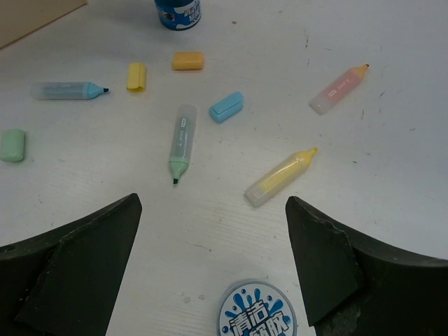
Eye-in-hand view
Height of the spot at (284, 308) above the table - 2.8 in
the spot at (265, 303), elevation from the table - 2.8 in
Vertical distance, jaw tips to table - 6.5 in
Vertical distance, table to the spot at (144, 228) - 0.0 in
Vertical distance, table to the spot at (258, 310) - 2.8 in
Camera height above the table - 12.3 in
